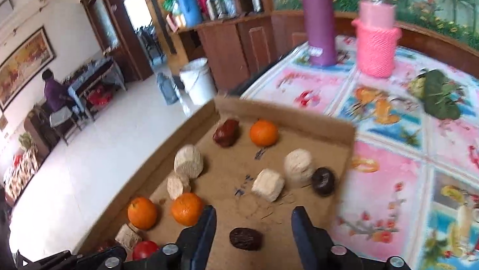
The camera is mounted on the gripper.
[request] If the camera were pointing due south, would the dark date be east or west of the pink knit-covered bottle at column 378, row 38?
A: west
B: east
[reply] B: east
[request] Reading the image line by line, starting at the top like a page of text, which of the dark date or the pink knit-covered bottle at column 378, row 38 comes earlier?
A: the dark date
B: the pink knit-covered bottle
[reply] B: the pink knit-covered bottle
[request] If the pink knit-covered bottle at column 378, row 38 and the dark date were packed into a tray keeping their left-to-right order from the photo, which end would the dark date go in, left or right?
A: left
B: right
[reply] A: left
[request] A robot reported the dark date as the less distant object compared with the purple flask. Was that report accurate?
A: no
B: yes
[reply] B: yes
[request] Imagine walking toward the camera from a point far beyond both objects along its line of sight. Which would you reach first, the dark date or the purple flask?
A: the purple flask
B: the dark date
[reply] A: the purple flask
